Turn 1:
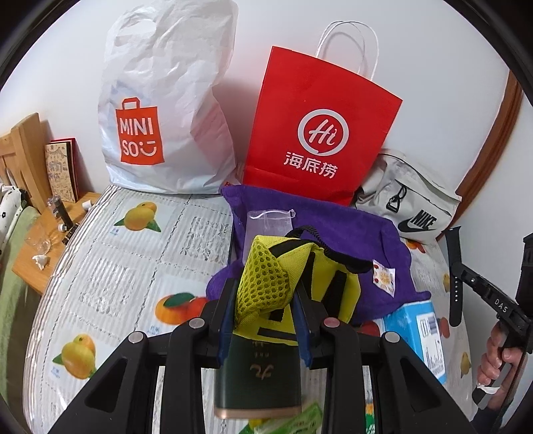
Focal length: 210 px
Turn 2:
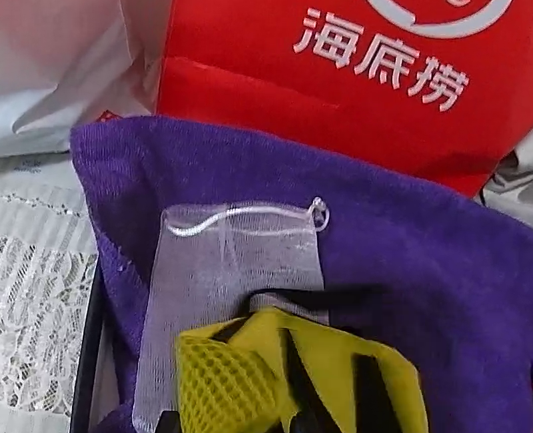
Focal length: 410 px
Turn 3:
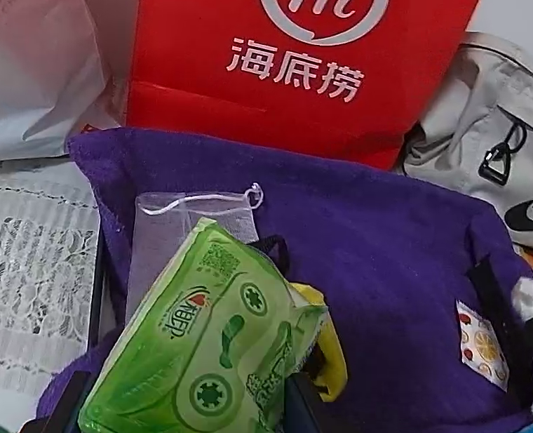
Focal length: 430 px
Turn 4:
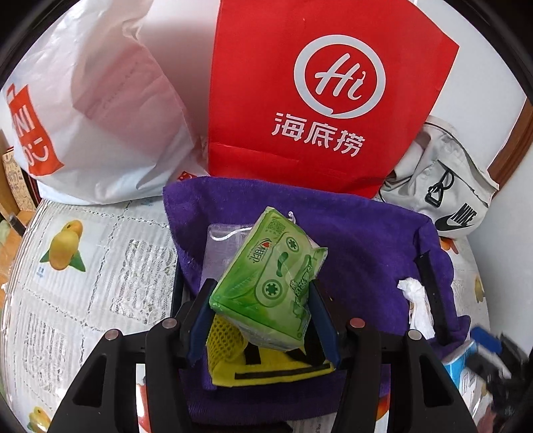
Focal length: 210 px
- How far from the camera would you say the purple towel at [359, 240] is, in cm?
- about 23.0 cm
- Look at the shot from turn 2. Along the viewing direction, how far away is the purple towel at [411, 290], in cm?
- about 22.2 cm
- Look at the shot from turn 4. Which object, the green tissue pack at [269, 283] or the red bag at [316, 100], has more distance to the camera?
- the red bag
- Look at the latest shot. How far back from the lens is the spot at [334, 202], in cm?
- about 22.0 cm
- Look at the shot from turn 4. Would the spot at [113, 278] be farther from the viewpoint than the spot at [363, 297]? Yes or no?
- no
